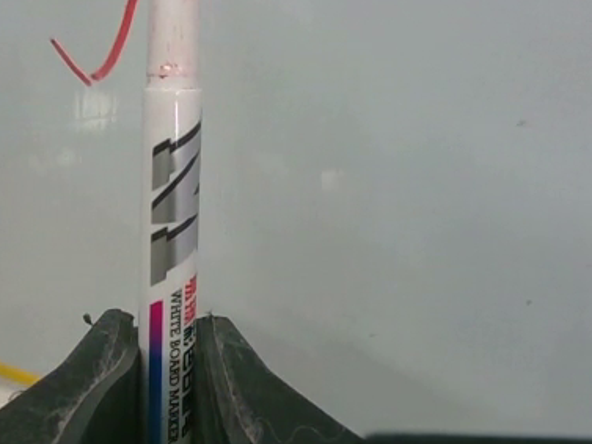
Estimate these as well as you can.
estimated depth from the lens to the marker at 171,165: 114 millimeters
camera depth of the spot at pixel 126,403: 98 millimeters
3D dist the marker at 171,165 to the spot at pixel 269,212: 79 millimeters
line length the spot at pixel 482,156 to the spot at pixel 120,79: 94 millimeters
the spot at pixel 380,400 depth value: 218 millimeters
